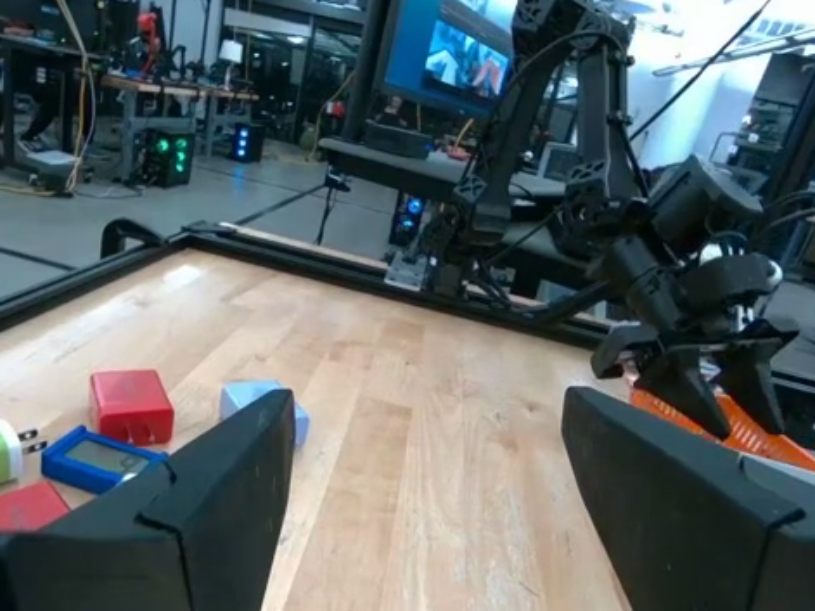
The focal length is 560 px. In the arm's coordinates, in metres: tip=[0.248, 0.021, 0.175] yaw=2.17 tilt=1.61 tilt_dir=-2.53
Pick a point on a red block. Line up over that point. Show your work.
Red block: at (130, 404)
Spot straight below the gripper: below the image
Offset right in the image: about -0.143 m
Offset up in the image: about 0.231 m
Image right, in the arm's axes = (cos(yaw), sin(yaw)) = (cos(2.17), sin(2.17)) = (-0.564, 0.826)
Image up, in the arm's axes = (-sin(yaw), cos(yaw)) = (-0.826, -0.564)
Move = offset right * image right + offset up * image up = -0.143 * (-0.564, 0.826) + 0.231 * (-0.826, -0.564) = (-0.110, -0.248) m
Target = tip + move = (0.248, 0.021) + (-0.110, -0.248) = (0.138, -0.227) m
Distance to move = sqrt((-0.110)^2 + (-0.248)^2) = 0.271 m
Lined up already (within 0.02 m)? 0.271 >= 0.02, so no
